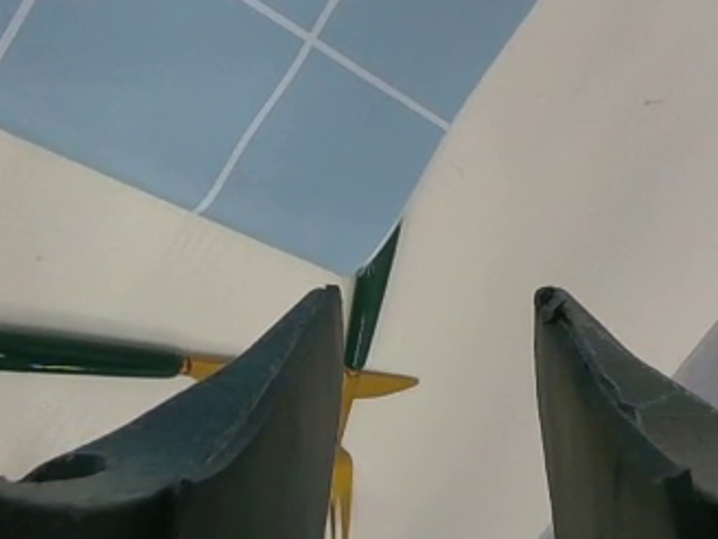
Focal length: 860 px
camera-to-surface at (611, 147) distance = 37.3 centimeters
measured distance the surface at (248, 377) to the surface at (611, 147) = 30.5 centimeters
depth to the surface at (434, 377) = 41.2 centimeters
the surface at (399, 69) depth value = 31.7 centimeters
